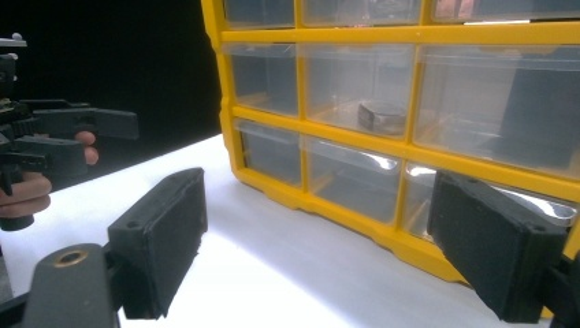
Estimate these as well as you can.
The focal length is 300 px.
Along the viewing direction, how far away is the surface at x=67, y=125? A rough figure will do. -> The surface at x=67, y=125 is at a depth of 26 centimeters.
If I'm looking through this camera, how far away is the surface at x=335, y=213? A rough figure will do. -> In this image, the depth of the surface at x=335, y=213 is roughly 34 centimeters.
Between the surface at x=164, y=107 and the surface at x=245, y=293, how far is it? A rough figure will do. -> The 3D distance between the surface at x=245, y=293 and the surface at x=164, y=107 comes to 46 centimeters.
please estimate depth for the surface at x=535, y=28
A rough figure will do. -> Seen from the camera, the surface at x=535, y=28 lies at a depth of 17 centimeters.
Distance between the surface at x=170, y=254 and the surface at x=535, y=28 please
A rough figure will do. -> Taking depth into account, the surface at x=170, y=254 and the surface at x=535, y=28 are 23 centimeters apart.
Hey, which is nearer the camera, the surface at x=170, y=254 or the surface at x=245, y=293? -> Of the surface at x=245, y=293 and the surface at x=170, y=254, the one nearer the lens is the surface at x=170, y=254.
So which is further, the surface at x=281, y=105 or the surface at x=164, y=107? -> For the surface at x=281, y=105 versus the surface at x=164, y=107, the deeper object is the surface at x=164, y=107.
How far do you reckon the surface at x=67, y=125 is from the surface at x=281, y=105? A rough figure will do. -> The direct distance between the surface at x=67, y=125 and the surface at x=281, y=105 works out to 21 centimeters.
